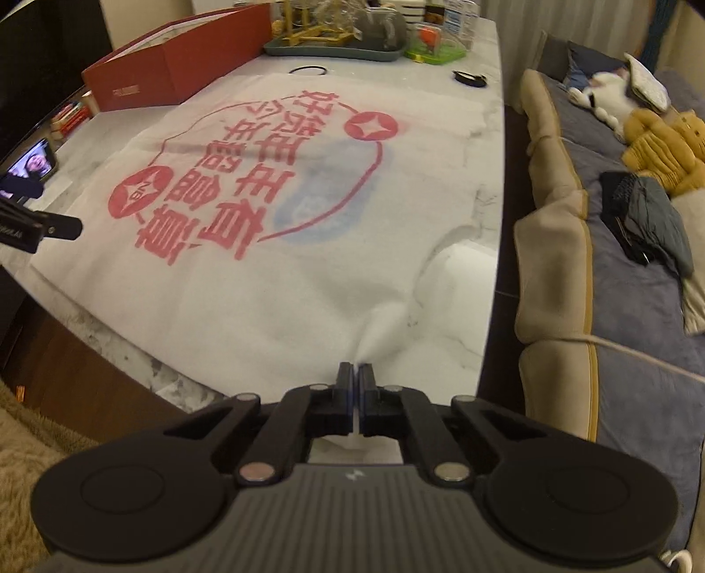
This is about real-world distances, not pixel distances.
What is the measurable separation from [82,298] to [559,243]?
2.832 feet

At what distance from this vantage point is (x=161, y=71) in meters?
0.305

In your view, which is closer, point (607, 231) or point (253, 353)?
point (253, 353)

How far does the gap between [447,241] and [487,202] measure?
0.061 metres

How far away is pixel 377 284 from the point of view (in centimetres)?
20.2

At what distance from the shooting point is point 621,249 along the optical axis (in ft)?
2.068

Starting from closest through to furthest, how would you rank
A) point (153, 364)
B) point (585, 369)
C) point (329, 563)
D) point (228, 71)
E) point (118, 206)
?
1. point (329, 563)
2. point (153, 364)
3. point (118, 206)
4. point (228, 71)
5. point (585, 369)

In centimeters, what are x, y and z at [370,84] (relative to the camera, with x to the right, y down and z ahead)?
(1.8, -28.4, 35.7)

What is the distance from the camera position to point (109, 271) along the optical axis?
21.1 centimetres

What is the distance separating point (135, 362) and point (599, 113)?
5.950 feet

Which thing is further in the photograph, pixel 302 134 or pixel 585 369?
pixel 585 369

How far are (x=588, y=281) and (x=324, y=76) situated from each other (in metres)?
0.645

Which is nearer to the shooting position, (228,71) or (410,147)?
(410,147)

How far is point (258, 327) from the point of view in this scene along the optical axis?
18.7 cm

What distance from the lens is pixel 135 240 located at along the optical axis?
226 mm

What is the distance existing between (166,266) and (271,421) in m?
0.187

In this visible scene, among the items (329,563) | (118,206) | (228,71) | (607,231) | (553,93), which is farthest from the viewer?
(553,93)

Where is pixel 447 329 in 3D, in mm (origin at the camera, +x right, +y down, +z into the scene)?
(53, 15, 186)

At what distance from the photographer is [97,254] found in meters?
0.220

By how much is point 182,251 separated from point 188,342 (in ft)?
0.250

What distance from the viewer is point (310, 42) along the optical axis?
463 millimetres

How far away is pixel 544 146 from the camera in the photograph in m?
0.921

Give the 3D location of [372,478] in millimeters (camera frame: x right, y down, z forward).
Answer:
(3, 33, 55)
